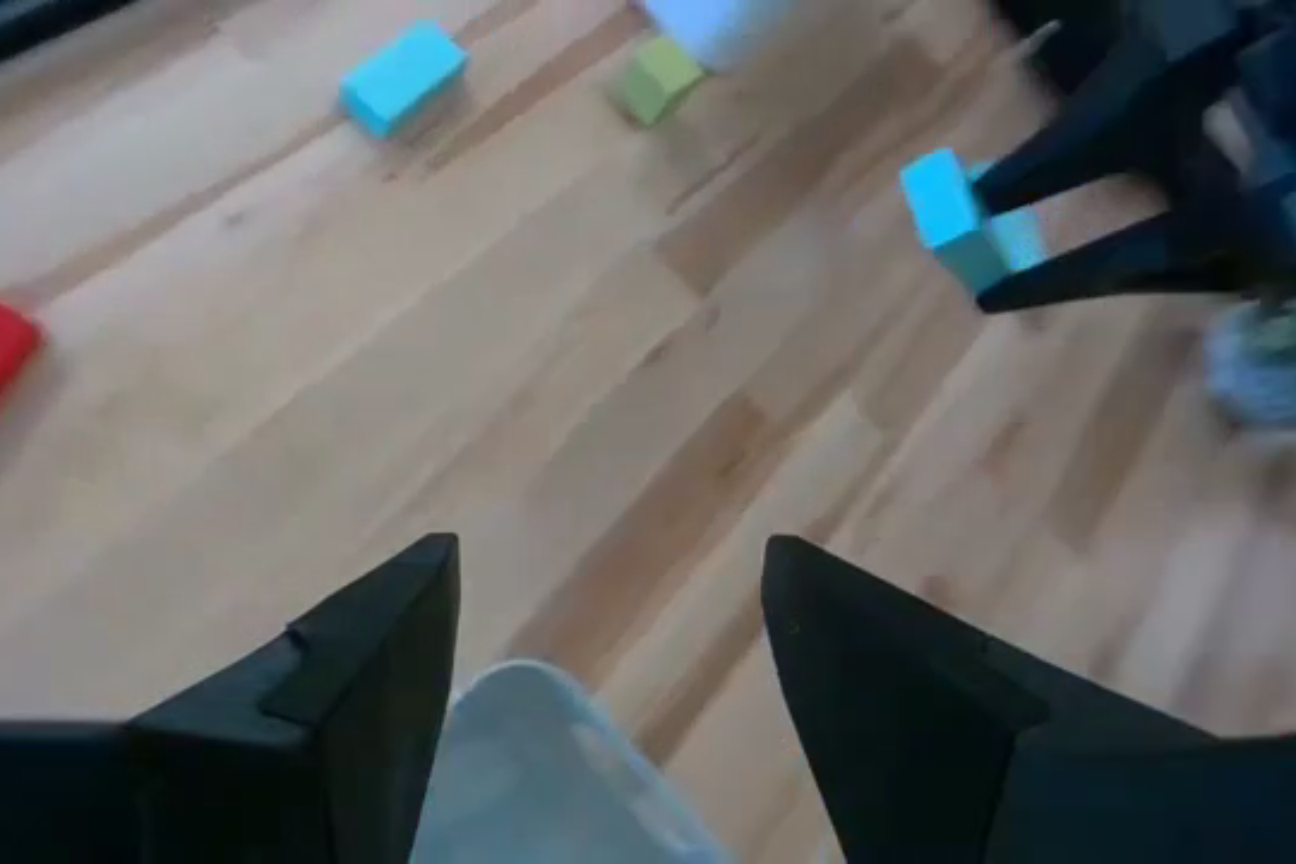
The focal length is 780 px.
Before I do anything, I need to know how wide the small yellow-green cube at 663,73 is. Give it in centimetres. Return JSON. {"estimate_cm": 4.0}
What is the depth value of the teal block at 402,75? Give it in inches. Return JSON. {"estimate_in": 14.4}
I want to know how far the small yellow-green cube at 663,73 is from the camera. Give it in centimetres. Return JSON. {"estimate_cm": 40.4}
